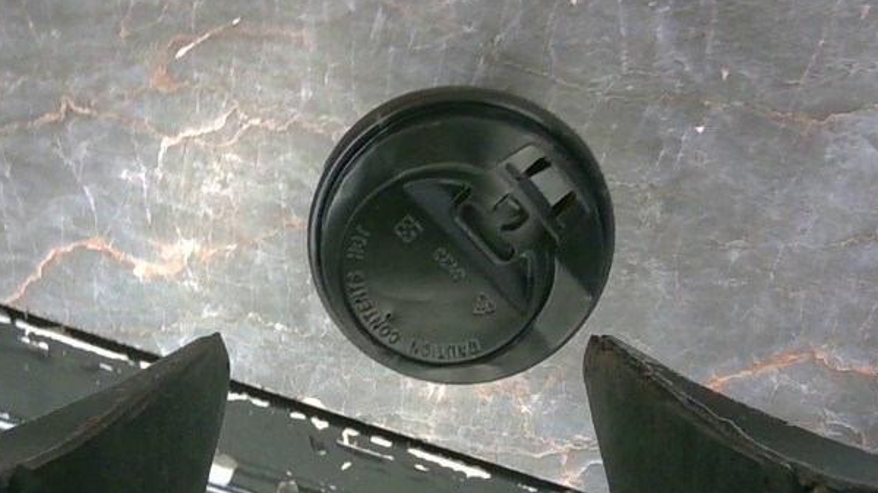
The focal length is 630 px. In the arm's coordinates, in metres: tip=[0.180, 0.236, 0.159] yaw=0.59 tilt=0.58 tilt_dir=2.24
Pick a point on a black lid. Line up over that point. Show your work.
Black lid: pixel (463, 208)
Going straight down, the gripper lands at: (412, 298)
Gap right in the picture ≈ 0.014 m
Gap up in the picture ≈ 0.027 m
Picture right, in the arm's axes = (cos(yaw), sin(yaw)) = (cos(0.59), sin(0.59)) = (0.831, 0.556)
Picture up, in the arm's axes = (-sin(yaw), cos(yaw)) = (-0.556, 0.831)
Move = gap right · picture right + gap up · picture up = 0.014 · (0.831, 0.556) + 0.027 · (-0.556, 0.831) = (-0.003, 0.030) m
Goal = tip + move = (0.180, 0.236) + (-0.003, 0.030) = (0.177, 0.266) m
Distance to move = √((-0.003)² + 0.030²) = 0.030 m
Lined up before moving (within 0.02 m)? 0.030 ≥ 0.02, so no
